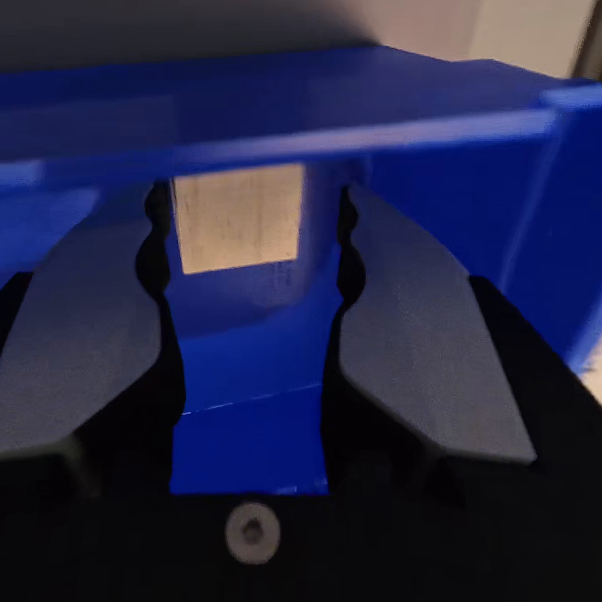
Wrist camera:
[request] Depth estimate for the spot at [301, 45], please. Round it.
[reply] 6 in
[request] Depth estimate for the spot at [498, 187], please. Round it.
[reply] 5 in
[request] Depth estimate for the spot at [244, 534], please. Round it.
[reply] 2 in
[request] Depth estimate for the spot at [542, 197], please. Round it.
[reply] 4 in
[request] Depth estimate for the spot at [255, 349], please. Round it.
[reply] 9 in
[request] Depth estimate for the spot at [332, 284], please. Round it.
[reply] 9 in
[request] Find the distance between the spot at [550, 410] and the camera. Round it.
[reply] 3 in
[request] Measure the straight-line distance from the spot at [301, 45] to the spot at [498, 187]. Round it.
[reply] 3 in
